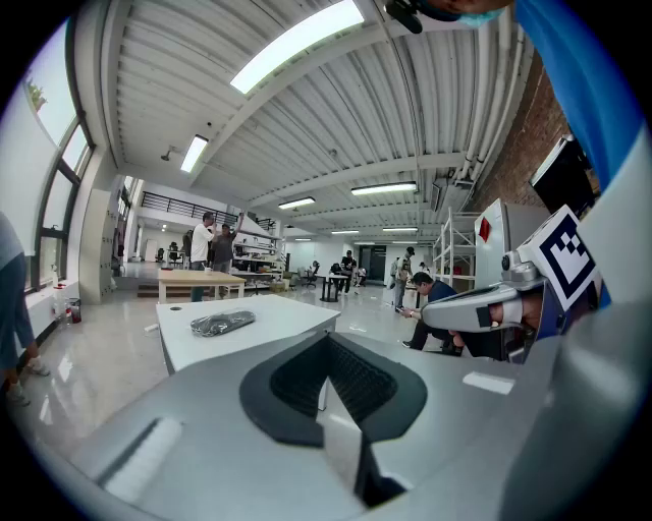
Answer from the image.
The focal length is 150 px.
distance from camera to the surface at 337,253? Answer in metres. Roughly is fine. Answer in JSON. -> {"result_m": 5.59}
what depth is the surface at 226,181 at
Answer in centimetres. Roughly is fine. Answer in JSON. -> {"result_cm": 329}
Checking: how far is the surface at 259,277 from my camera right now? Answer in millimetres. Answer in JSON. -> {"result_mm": 4844}
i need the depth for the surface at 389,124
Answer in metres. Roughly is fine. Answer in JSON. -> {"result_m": 1.53}
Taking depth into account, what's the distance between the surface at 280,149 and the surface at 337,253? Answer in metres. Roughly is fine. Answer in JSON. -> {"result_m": 3.97}
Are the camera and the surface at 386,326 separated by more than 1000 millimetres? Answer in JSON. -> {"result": true}
